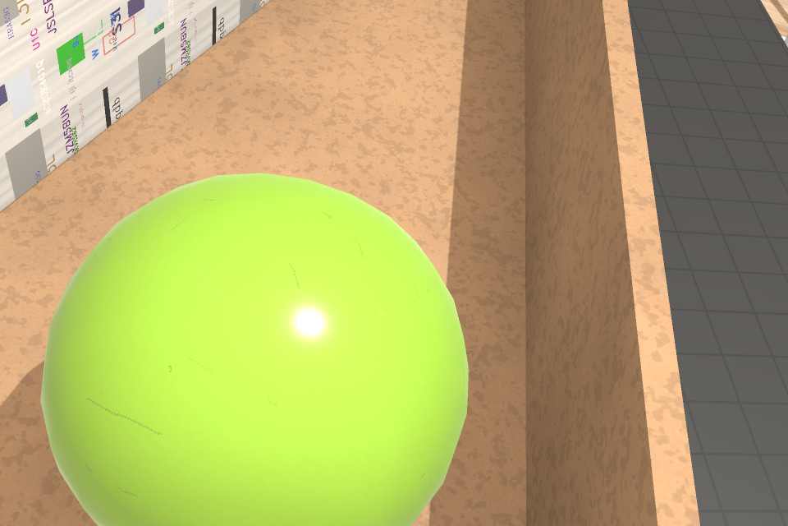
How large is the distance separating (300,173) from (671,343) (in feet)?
0.47

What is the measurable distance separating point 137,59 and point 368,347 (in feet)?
0.53

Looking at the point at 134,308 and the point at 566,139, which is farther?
the point at 566,139

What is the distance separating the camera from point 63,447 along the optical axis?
0.15 m

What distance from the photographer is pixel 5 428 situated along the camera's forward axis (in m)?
0.20

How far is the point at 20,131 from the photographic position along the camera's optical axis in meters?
0.23

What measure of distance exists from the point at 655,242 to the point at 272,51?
177mm

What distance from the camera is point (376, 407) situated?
14.3cm

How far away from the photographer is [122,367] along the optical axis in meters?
0.14

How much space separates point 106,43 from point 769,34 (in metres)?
0.27

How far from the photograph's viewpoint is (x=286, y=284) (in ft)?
0.46

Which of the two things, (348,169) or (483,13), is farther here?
(483,13)

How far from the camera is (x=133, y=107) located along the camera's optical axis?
0.907 ft

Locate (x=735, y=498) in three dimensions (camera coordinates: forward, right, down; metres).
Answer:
(0.225, 0.086, 0.059)

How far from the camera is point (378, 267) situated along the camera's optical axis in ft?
0.50

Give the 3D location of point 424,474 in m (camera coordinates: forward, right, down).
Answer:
(0.155, 0.005, 0.037)

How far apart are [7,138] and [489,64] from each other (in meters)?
0.17

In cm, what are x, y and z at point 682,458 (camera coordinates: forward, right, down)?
(14.1, 4.5, 3.1)

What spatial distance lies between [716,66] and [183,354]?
28.1 centimetres

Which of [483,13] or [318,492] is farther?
[483,13]

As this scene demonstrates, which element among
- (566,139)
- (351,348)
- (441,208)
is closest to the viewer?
(351,348)

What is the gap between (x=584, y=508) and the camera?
16.8 centimetres

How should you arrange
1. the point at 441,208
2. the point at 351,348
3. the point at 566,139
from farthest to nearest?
1. the point at 441,208
2. the point at 566,139
3. the point at 351,348
